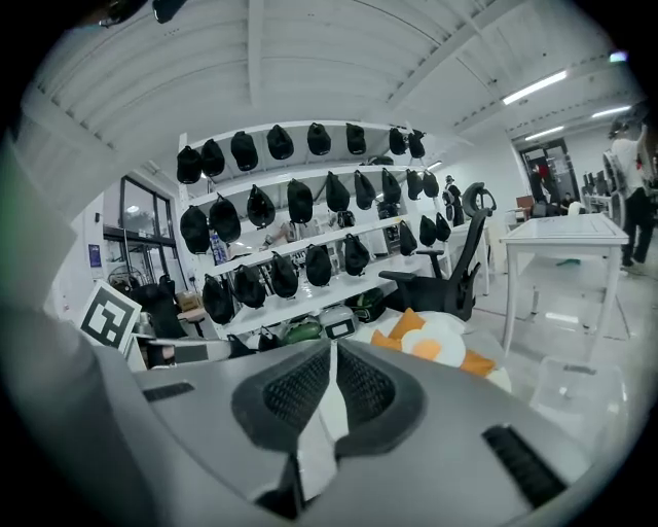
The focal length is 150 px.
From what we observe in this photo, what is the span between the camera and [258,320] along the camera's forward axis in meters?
0.847

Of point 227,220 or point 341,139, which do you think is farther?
point 341,139

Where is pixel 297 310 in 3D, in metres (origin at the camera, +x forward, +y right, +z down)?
(0.920, -0.211, 0.288)

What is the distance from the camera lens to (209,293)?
26.91 inches

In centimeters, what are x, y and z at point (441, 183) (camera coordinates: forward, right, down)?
(401.5, 348.0, -253.4)

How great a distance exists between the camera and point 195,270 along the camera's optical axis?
27.91 inches

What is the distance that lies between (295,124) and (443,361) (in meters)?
1.571

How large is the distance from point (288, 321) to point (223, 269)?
0.737 m

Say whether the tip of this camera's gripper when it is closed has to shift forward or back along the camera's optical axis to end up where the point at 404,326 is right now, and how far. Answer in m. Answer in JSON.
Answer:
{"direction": "forward", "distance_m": 0.667}

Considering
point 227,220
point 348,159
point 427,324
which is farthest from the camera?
point 348,159

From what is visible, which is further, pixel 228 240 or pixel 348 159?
pixel 348 159

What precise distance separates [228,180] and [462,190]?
5516 millimetres

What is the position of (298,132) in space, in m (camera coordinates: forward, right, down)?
(0.941, -0.248, -0.976)

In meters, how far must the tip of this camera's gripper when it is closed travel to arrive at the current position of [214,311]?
0.864

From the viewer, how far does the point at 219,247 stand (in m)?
0.848

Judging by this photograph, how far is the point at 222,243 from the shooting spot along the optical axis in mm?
878

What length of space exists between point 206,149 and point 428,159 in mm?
5507

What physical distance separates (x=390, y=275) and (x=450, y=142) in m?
4.958

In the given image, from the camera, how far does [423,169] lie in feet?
3.987

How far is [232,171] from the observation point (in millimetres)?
1140

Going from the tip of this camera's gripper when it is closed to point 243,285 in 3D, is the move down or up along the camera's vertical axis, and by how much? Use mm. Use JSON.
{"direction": "down", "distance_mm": 65}

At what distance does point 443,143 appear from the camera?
3.106 m

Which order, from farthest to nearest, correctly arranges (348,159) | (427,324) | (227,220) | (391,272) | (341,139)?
(348,159) > (341,139) > (391,272) > (227,220) > (427,324)

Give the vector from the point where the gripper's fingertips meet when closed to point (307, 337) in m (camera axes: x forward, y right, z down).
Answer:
(0.994, -0.174, 0.503)

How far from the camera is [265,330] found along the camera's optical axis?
0.813 metres

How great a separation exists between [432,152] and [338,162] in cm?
415.5
